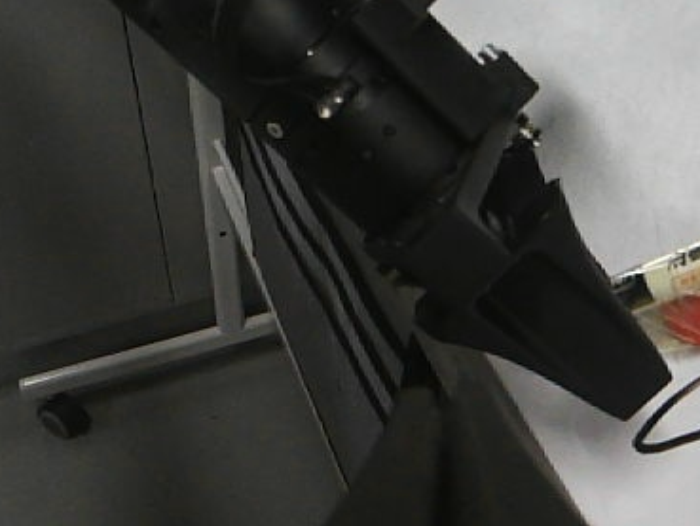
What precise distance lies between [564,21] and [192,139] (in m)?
1.09

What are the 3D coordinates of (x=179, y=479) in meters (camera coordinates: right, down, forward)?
(-0.277, 0.354, 1.604)

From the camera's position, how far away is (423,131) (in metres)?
0.25

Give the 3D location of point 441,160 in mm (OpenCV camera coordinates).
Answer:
(25, -28, 250)

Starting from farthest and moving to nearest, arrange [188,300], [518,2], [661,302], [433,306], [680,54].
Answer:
[188,300]
[518,2]
[680,54]
[661,302]
[433,306]

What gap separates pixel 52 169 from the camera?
1385mm

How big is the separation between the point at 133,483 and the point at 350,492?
1.59 meters

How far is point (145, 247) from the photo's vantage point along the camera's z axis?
1552 millimetres

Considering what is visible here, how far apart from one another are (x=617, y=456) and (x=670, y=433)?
20 millimetres

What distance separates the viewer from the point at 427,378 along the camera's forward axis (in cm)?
37.0

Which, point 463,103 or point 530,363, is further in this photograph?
point 530,363

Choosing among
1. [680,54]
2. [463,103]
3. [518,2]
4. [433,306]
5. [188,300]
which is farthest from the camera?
[188,300]

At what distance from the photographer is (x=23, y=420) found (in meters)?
1.70

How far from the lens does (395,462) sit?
0.303ft

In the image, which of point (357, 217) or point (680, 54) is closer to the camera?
point (357, 217)

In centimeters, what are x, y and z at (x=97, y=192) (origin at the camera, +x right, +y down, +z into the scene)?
(-37.4, -10.7, 143.9)

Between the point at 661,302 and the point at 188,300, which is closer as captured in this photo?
the point at 661,302

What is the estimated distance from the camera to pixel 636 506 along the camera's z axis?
0.955 ft

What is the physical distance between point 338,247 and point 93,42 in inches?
35.76

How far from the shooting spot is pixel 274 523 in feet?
5.05

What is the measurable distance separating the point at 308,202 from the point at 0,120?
926 millimetres

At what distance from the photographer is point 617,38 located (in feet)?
1.17

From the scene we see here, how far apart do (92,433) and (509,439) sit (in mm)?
1663
